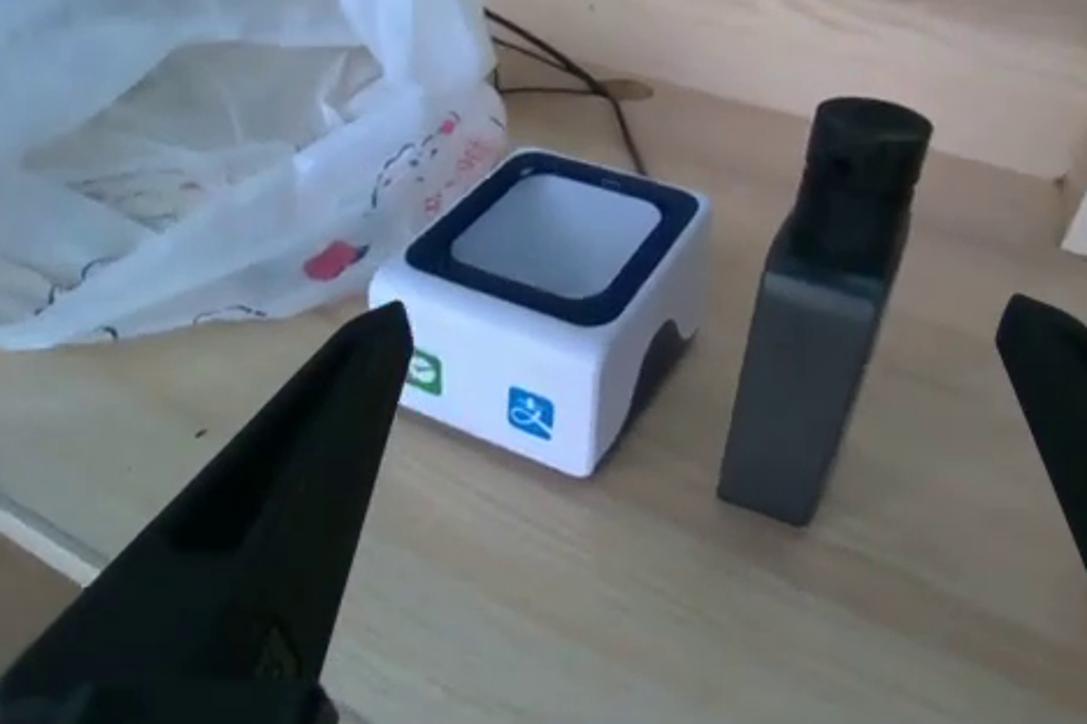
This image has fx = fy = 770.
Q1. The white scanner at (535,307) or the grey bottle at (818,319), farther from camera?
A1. The white scanner

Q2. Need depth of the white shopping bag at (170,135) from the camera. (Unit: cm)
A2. 47.1 centimetres

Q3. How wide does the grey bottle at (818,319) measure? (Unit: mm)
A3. 35 millimetres

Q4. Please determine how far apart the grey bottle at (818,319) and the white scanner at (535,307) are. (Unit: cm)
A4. 9.8 centimetres

